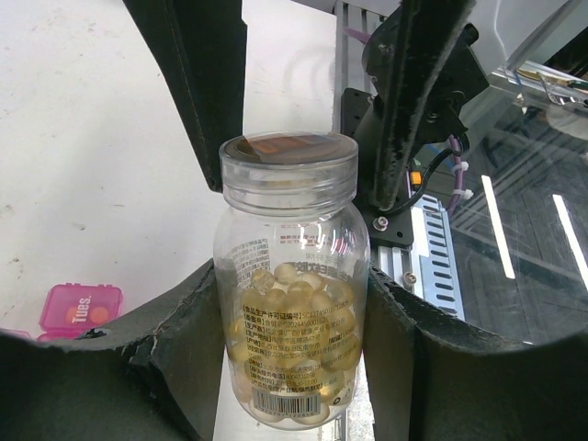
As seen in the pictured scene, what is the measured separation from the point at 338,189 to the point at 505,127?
49.0cm

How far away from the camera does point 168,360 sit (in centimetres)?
7.6

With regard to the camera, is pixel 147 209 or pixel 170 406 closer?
pixel 170 406

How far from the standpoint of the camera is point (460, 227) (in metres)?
0.36

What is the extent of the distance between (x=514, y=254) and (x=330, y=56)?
31.1 centimetres

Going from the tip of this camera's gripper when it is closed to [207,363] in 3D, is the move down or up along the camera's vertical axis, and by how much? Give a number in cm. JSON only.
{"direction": "down", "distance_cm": 2.3}

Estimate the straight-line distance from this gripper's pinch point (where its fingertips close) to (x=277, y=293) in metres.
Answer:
0.05

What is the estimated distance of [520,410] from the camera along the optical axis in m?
0.04

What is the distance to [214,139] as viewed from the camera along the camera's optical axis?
104 millimetres

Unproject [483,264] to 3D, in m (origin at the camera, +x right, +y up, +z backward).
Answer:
(0.183, -0.039, -0.346)

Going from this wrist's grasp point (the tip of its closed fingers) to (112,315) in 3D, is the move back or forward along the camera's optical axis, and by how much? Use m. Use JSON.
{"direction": "forward", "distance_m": 0.063}

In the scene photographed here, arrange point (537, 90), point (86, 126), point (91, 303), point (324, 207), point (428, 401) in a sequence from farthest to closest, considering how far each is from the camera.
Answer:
point (537, 90) → point (86, 126) → point (91, 303) → point (324, 207) → point (428, 401)

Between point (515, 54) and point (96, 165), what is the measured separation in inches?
24.19

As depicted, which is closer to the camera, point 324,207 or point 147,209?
point 324,207

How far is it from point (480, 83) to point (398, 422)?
242 mm

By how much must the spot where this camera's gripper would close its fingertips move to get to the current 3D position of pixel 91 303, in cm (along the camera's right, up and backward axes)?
(-12.0, -2.9, -6.1)

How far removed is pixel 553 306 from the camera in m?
0.34

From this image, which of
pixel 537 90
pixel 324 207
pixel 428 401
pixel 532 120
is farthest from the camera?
pixel 537 90

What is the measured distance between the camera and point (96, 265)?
245 mm

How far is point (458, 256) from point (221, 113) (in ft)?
0.99

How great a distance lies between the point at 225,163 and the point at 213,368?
66mm

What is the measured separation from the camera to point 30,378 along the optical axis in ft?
0.14

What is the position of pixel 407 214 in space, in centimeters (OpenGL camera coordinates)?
(10.7, 0.9, -34.2)

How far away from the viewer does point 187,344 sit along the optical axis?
0.09 metres

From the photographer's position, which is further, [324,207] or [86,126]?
[86,126]

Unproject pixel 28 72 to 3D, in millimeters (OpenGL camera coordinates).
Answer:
(-232, 132, -310)

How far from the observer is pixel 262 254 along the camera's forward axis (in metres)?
0.10
